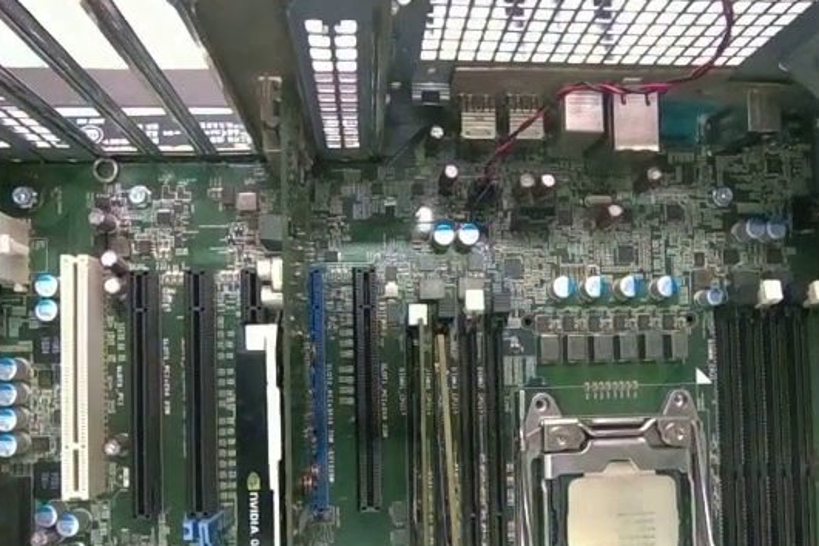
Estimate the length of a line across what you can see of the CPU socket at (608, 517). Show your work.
Actual span ≈ 7.7 cm
Endpoints: (518, 518), (710, 516)
Span in the image = √((710 − 518)² + (518 − 516)²) = 192 px
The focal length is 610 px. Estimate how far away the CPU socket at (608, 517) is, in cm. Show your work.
Distance from the camera = focal length × actual span ÷ span in the image = 610 × 7.7 ÷ 192 = 24.5 cm
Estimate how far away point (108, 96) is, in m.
0.180
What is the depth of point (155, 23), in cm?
14.4
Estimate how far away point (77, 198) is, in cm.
22.8
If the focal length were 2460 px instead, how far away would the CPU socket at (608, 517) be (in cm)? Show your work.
Distance from the camera = focal length × actual span ÷ span in the image = 2460 × 7.7 ÷ 192 = 98.7 cm
